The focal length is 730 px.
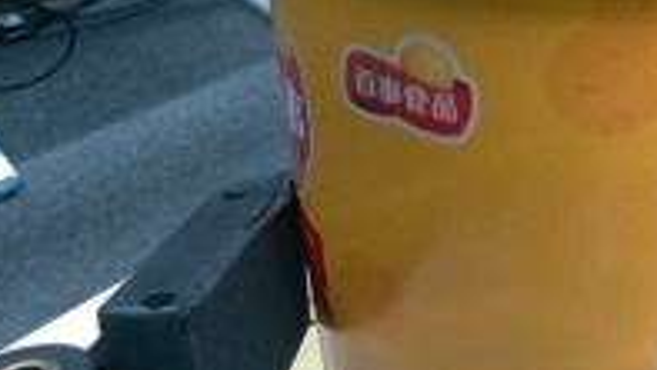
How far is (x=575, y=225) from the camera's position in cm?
5.8

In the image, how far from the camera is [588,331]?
6.5 cm

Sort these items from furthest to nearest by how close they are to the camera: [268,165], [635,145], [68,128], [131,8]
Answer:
1. [131,8]
2. [68,128]
3. [268,165]
4. [635,145]

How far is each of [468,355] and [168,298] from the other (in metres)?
0.030

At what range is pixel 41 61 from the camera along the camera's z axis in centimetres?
175.3

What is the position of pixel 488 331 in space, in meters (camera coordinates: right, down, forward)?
(0.015, 0.014, 0.068)

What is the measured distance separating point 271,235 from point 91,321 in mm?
342

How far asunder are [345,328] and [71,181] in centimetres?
143.5

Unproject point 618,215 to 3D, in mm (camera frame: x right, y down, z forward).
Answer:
(24, 3, 57)

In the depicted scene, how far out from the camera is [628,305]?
63 millimetres

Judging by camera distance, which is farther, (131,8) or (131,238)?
(131,8)

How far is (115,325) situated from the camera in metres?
0.072

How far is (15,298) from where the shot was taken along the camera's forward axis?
125.0cm

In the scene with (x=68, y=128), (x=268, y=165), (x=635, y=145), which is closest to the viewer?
(x=635, y=145)

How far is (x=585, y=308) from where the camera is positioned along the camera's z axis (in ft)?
0.209

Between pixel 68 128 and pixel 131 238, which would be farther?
pixel 68 128

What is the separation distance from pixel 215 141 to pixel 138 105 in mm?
215

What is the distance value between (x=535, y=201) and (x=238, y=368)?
0.039 metres

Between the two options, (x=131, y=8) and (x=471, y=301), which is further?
(x=131, y=8)

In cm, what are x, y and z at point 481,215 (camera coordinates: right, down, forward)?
(1.3, 0.3, 6.1)

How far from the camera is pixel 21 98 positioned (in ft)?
5.422

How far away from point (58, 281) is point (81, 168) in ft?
0.910

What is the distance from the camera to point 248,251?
0.082 metres
